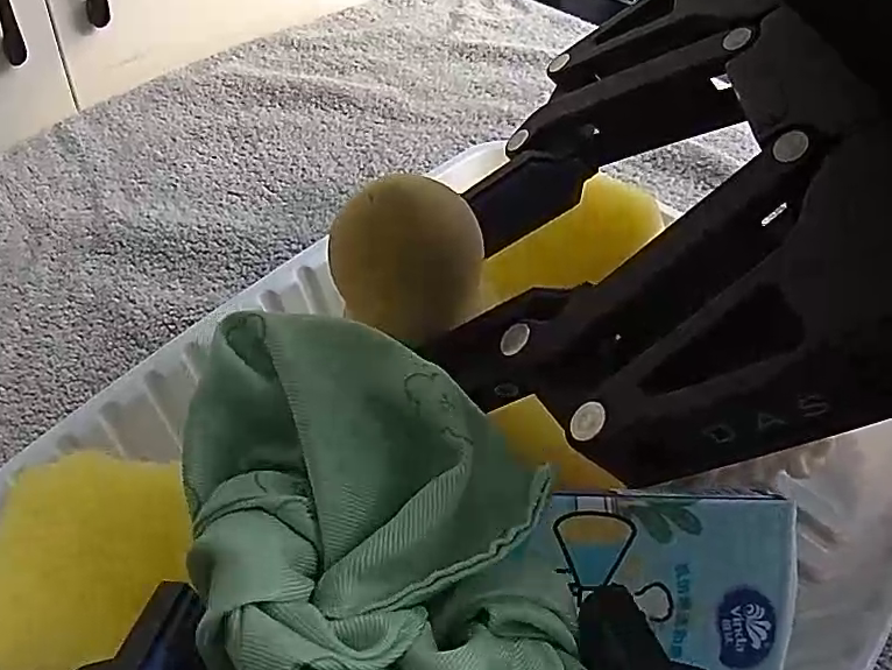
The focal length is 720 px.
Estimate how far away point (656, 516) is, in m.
0.137
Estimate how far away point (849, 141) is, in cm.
8.6
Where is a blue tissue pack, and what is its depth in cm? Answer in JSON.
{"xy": [721, 592], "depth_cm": 13.3}
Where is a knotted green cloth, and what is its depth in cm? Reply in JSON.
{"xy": [383, 604], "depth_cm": 9.7}
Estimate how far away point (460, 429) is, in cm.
11.0
